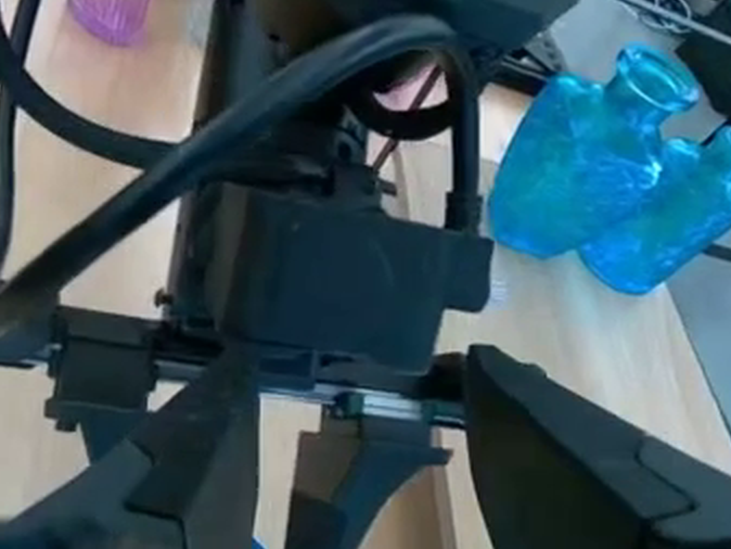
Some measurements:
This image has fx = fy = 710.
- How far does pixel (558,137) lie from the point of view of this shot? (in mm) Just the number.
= 411
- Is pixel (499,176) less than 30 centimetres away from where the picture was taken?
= No.
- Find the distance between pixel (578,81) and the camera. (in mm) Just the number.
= 423
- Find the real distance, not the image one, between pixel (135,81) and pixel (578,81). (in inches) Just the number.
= 11.0
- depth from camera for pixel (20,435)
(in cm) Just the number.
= 28.9
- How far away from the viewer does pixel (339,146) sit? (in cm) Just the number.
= 18.8
